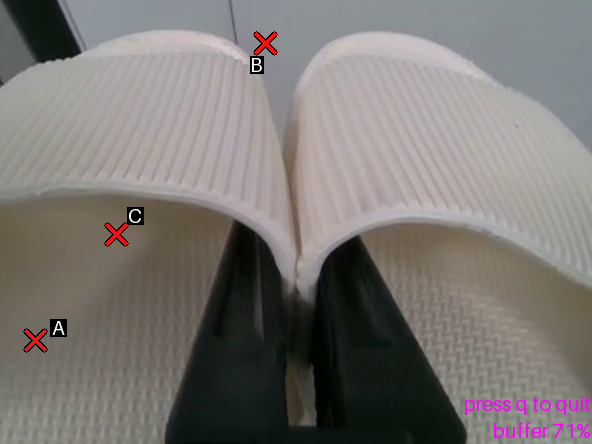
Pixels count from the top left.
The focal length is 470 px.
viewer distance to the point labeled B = 379 mm
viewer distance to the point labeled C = 151 mm
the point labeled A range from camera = 127 mm
